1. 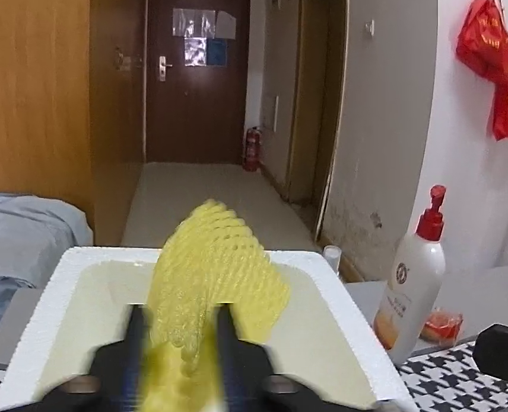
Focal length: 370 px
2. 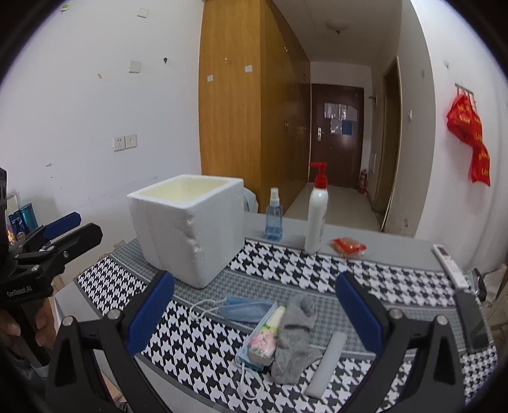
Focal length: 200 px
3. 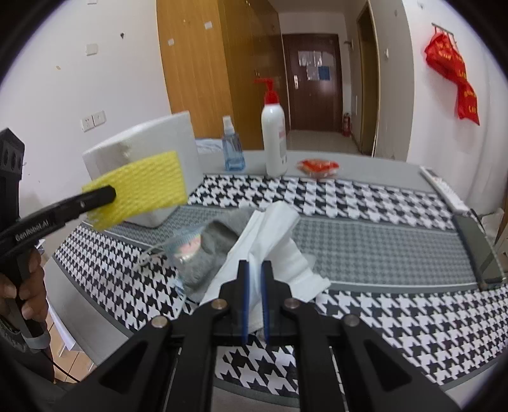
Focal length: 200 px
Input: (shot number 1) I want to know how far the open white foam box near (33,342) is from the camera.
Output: Approx. 13.9cm.
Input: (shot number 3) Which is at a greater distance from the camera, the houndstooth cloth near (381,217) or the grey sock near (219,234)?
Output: The houndstooth cloth.
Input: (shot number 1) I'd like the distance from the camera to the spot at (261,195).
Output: Approx. 312.2cm.
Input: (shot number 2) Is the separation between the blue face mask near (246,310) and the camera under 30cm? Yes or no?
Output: Yes.
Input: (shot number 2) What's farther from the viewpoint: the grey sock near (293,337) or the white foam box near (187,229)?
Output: The white foam box.
